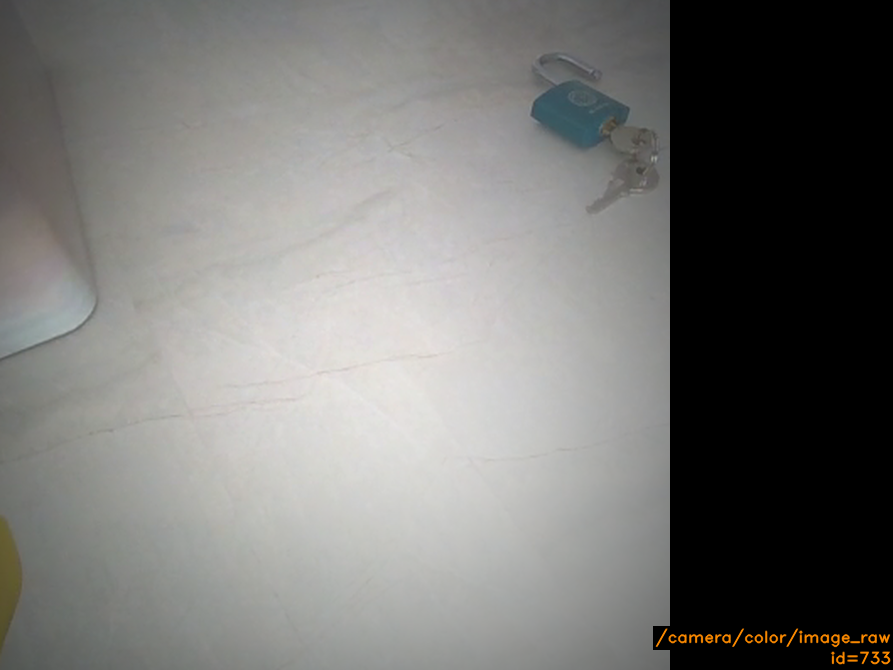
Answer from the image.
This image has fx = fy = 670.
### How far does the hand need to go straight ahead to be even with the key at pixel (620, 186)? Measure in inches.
Approx. 5.8 inches.

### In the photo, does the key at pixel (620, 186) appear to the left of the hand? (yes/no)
No.

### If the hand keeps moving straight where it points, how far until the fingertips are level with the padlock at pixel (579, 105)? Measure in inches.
Approx. 6.8 inches.

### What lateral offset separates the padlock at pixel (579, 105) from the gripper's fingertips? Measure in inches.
Right 3.3 inches.

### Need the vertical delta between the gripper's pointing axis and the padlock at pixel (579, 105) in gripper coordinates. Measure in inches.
Up 1.2 inches.

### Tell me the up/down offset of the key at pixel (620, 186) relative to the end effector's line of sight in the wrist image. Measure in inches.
Up 0.3 inches.

